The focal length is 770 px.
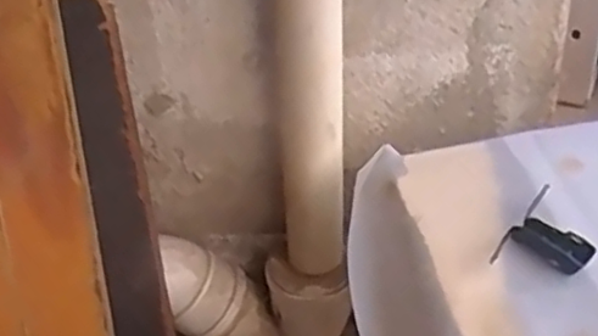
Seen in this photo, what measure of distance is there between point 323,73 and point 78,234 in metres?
0.22

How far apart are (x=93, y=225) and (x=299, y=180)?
170 mm

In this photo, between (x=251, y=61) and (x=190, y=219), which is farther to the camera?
(x=190, y=219)

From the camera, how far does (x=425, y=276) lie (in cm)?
48.3

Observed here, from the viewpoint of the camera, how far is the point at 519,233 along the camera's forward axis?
0.50 m

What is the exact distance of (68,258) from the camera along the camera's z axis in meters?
0.57

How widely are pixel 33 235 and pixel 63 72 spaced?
0.12 metres

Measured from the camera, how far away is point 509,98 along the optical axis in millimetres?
660

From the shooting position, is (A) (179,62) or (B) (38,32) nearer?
(B) (38,32)

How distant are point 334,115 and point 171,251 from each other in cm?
19.4

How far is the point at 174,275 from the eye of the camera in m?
0.67

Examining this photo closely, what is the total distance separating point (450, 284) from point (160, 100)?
29.4cm

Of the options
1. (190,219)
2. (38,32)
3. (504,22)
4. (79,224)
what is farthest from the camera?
(190,219)

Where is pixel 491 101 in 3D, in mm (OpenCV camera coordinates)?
(161, -56, 660)

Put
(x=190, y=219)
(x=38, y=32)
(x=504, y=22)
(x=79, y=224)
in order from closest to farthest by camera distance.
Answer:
(x=38, y=32), (x=79, y=224), (x=504, y=22), (x=190, y=219)

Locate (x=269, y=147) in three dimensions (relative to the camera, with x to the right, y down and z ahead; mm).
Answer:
(-26, -17, 666)

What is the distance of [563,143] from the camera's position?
58.9cm

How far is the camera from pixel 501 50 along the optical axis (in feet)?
2.08

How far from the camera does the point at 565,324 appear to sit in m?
0.44

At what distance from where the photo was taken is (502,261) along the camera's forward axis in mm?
482

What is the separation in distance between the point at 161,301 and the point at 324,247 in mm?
146

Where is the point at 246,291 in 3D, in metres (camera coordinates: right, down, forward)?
(-0.048, 0.112, 0.700)
